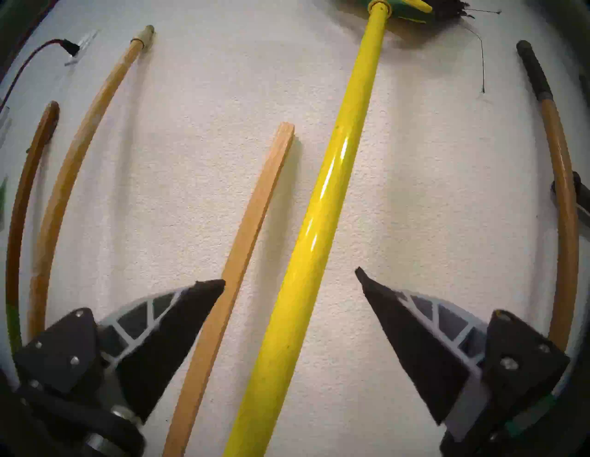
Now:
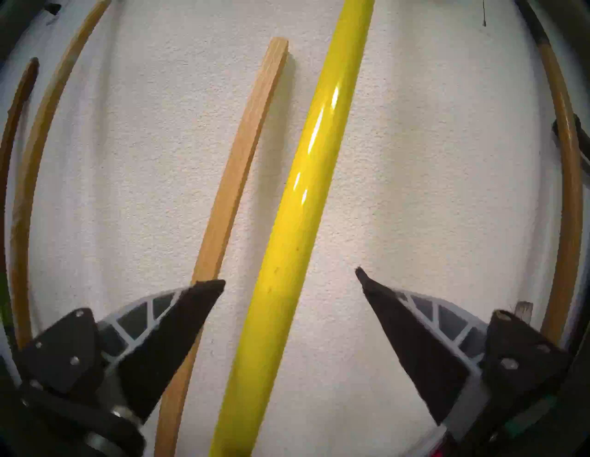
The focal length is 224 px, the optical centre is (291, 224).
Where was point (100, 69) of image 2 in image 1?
[122, 133]
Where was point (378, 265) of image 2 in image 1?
[375, 335]
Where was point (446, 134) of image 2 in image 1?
[441, 208]
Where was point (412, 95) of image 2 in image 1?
[407, 172]
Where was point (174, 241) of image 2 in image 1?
hidden
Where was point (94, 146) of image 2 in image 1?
[114, 207]
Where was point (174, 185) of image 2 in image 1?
[187, 251]
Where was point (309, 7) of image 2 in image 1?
[315, 89]
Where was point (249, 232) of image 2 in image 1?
[253, 299]
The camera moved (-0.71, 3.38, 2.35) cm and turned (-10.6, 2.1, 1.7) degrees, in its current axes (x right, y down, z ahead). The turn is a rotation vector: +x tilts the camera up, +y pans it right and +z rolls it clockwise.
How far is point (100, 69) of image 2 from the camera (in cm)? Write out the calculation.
Same point in image 1: (122, 133)
Lens distortion: too large to triangulate
Depth by eye ≈ 25.7 cm
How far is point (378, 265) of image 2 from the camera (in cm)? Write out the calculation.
Same point in image 1: (375, 335)
Lens distortion: too large to triangulate
Depth by eye ≈ 26.3 cm
